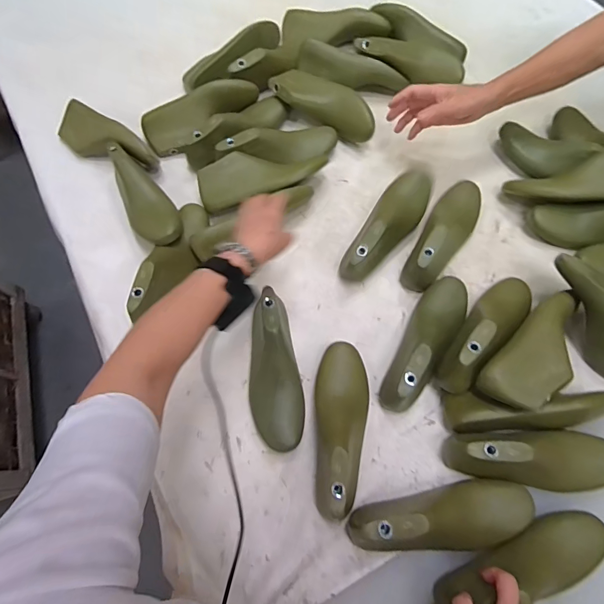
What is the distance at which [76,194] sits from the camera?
2.296ft

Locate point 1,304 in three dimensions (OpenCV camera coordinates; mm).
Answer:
(-929, 8, 1181)

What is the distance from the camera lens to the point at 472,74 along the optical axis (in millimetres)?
852

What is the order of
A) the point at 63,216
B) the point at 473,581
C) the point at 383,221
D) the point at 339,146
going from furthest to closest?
the point at 339,146 > the point at 63,216 > the point at 383,221 > the point at 473,581

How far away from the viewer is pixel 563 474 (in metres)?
0.495

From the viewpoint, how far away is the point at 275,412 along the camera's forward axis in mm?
531

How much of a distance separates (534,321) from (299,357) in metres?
0.345

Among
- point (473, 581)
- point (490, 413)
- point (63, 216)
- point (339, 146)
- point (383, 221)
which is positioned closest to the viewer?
point (473, 581)

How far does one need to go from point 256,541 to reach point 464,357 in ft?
1.191

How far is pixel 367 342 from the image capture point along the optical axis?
61.4cm

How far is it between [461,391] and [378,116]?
54.0cm

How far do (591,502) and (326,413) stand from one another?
1.366ft

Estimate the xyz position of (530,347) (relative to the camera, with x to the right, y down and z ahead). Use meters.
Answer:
(0.313, 0.062, 0.523)

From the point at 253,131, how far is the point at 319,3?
0.632 metres

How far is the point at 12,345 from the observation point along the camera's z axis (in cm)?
117.2

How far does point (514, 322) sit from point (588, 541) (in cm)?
28.4

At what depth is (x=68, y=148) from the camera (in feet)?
2.429

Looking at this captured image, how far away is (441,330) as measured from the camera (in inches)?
22.27

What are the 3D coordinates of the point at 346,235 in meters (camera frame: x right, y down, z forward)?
(0.080, -0.120, 0.690)

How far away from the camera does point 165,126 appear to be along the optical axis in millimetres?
744

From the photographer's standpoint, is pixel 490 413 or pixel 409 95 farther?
pixel 409 95

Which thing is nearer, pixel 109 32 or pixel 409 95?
pixel 409 95

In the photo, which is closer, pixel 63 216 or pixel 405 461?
pixel 405 461
